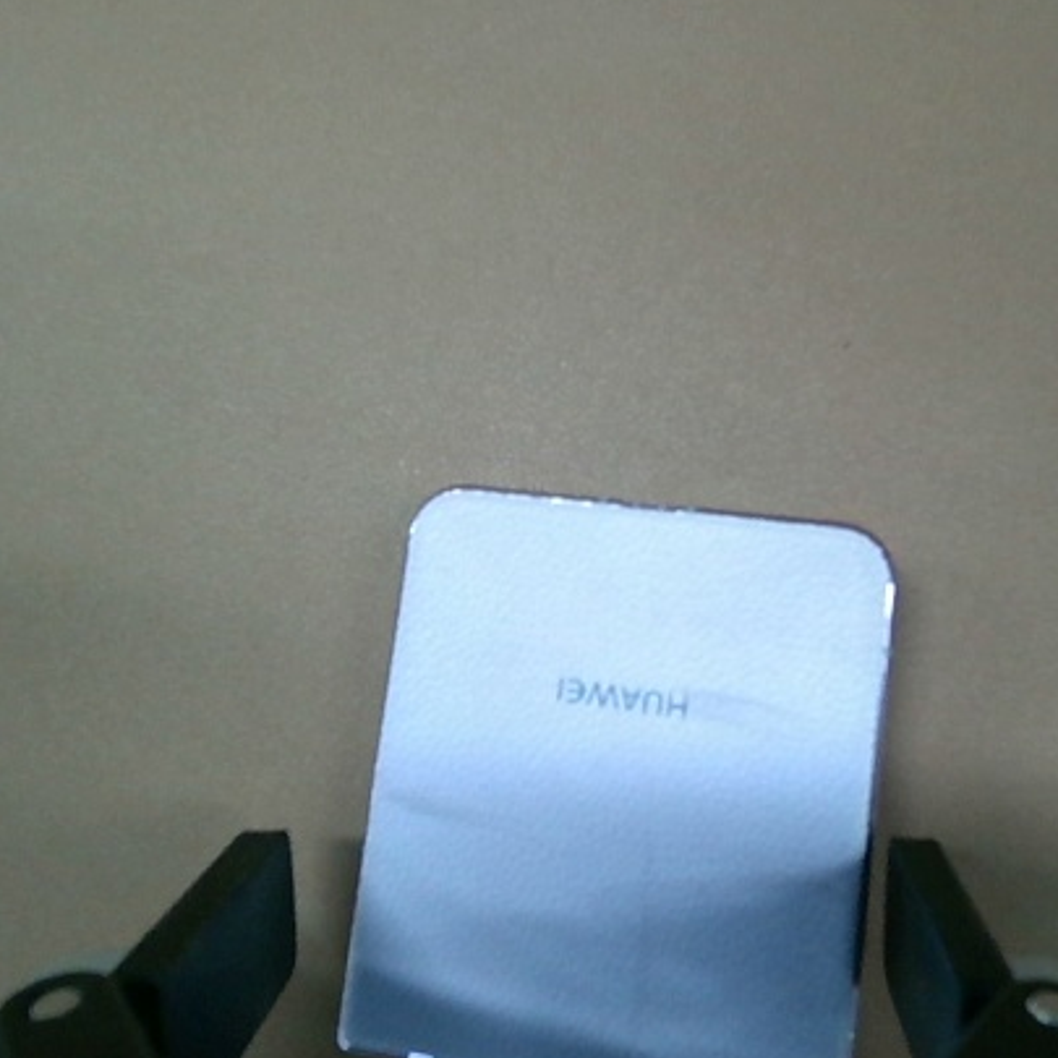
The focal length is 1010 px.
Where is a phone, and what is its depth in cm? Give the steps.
Position in the image: (623, 792)
Endpoints: (374, 776), (870, 833)
Apparent span = √((870 - 374)² + (833 - 776)²) = 499 px
Actual span ≈ 7.3 cm
Depth = focal length × actual span / apparent span = 1010 × 7.3 / 499 = 14.8 cm
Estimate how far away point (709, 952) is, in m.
0.142
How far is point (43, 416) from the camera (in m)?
0.183
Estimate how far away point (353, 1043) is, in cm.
14.4
